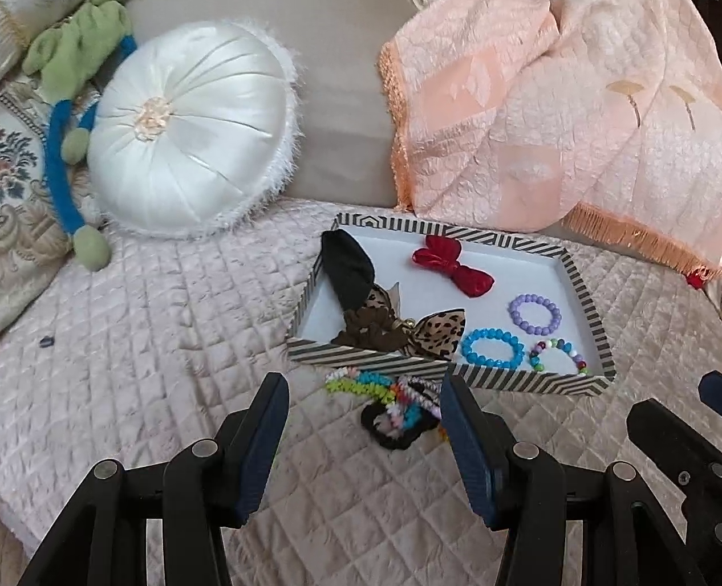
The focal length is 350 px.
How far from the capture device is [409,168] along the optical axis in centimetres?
51.8

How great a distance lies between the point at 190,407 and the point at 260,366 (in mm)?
80

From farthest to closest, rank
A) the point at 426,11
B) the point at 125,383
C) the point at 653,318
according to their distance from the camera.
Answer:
the point at 426,11, the point at 653,318, the point at 125,383

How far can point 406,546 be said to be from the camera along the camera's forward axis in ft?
0.659

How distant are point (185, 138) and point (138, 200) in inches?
4.53

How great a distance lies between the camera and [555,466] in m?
0.065

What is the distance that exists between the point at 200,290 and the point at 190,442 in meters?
0.204

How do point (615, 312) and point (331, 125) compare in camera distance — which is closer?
point (615, 312)

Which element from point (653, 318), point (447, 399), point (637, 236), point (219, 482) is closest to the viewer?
point (219, 482)

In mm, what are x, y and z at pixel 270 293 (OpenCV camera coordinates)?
(-106, 1, 405)

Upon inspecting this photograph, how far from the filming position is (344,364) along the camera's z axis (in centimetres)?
31.8

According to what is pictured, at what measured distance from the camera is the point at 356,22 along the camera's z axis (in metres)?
0.455

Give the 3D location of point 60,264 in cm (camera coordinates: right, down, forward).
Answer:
(-49.8, -5.1, 42.4)

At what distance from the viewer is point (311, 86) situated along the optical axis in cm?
50.4

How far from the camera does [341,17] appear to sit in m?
0.453

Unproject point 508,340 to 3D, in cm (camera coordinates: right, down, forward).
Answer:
(15.8, 5.0, 35.2)

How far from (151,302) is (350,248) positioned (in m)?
0.252

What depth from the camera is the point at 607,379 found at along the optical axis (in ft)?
0.910

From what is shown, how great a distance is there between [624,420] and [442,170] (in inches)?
16.74

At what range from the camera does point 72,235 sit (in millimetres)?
418

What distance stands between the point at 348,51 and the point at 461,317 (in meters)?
0.463

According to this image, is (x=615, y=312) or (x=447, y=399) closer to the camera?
(x=447, y=399)
